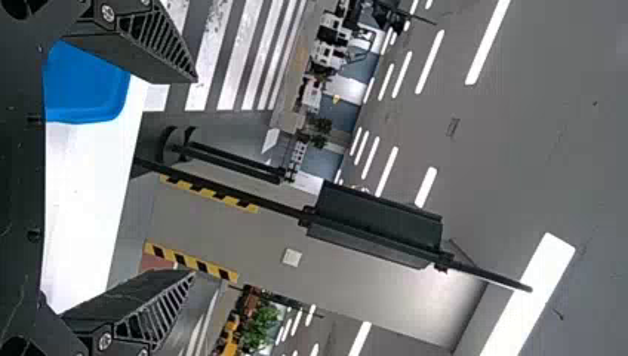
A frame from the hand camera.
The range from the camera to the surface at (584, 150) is 1.98 meters.
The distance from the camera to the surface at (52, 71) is 0.34 meters.
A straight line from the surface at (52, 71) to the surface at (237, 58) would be 3.06 meters long.
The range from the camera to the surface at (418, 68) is 6.70 meters.
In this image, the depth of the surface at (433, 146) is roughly 4.50 meters.
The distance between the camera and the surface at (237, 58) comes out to 3.18 meters.
